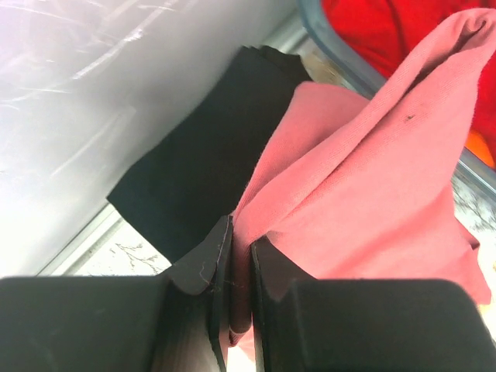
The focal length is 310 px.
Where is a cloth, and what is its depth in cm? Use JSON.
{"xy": [190, 181], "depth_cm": 29.7}
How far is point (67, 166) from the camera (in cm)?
23.8
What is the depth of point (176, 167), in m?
0.301
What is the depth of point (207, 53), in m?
0.265
